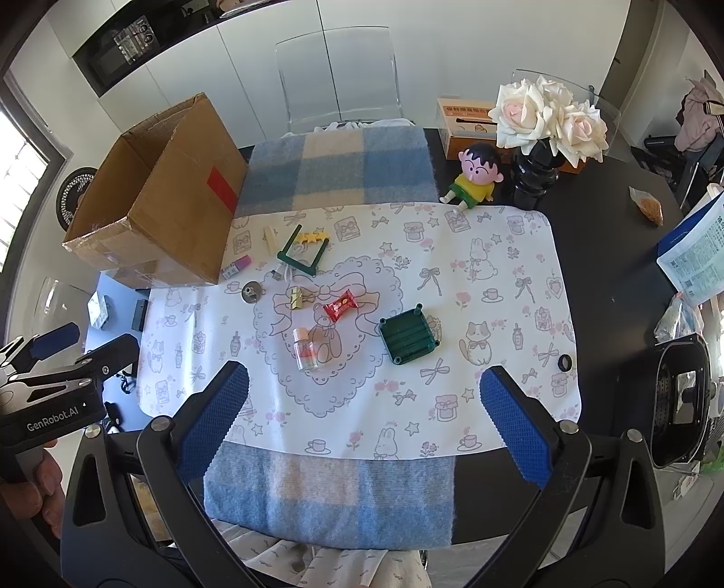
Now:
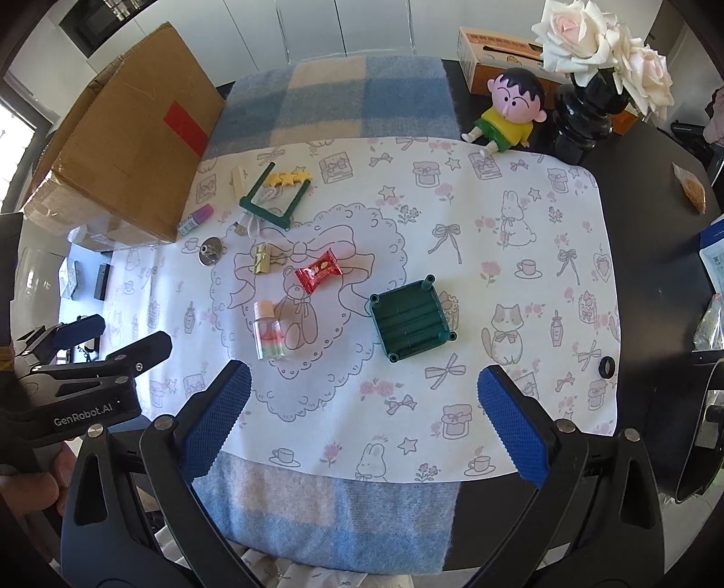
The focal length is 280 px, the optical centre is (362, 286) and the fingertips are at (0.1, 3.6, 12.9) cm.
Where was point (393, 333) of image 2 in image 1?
[396, 346]
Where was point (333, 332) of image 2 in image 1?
[353, 348]
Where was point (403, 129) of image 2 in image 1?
[394, 196]
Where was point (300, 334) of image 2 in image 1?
[328, 351]
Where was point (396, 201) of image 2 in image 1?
[393, 253]
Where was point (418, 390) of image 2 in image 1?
[416, 386]
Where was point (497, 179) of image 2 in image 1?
[467, 231]
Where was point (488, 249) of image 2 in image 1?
[461, 283]
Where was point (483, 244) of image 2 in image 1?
[457, 280]
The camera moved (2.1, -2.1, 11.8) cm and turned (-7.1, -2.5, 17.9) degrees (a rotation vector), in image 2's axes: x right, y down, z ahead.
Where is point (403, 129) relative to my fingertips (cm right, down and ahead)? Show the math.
In image 1: (394, 196)
Lens distortion: too large to triangulate
Depth ≈ 27.5 cm
Right of the camera ≈ 4.5 cm
Down from the camera ≈ -17.6 cm
From the fingertips = (right, down, depth) - fingertips = (4.5, -17.6, 27.5) - (0.1, 3.6, 12.9) = (4.4, -21.2, 14.6) cm
Between the fingers? no
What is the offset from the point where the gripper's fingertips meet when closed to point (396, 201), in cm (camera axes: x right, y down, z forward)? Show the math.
In image 1: (393, 253)
Lens distortion: small
Corrected for the turn = (393, 253) rotated by (7.1, 2.5, -17.9) degrees = (389, 207)
Disparity in x = 389 - 396 = -7 px, too small to triangulate
Depth ≈ 27.8 cm
Right of the camera ≈ 3.5 cm
Down from the camera ≈ -8.8 cm
From the fingertips = (right, down, depth) - fingertips = (3.5, -8.8, 27.8) - (0.1, 3.6, 12.9) = (3.4, -12.4, 14.9) cm
Between the fingers? no
